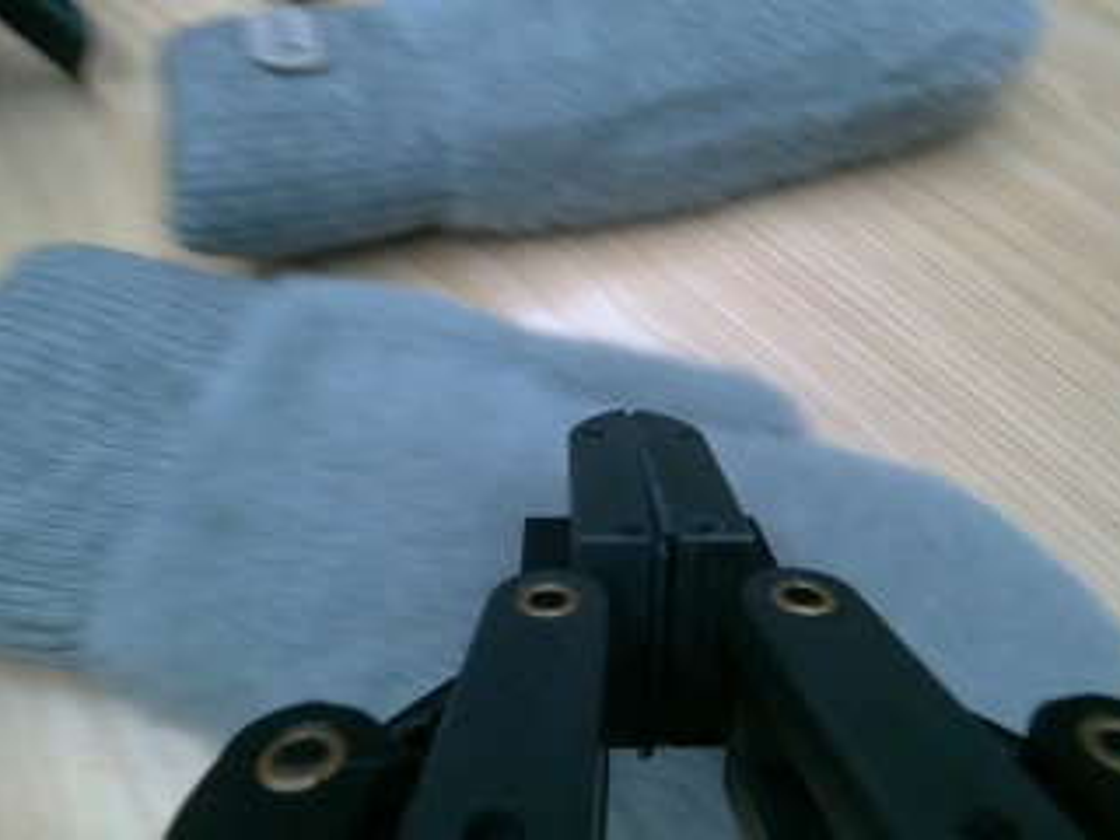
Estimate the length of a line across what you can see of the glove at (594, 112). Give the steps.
True span ≈ 20.5 cm
Edge pixels: (168, 138), (1000, 89)
Span in the image = √((1000 - 168)² + (138 - 89)²) = 833 px
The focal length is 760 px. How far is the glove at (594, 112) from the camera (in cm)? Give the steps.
Depth = focal length × true span / span in the image = 760 × 20.5 / 833 = 18.7 cm
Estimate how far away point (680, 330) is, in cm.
18.2
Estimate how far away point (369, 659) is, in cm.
12.1
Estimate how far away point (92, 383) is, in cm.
15.6
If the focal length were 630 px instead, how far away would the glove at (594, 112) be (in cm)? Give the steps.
Depth = focal length × true span / span in the image = 630 × 20.5 / 833 = 15.5 cm
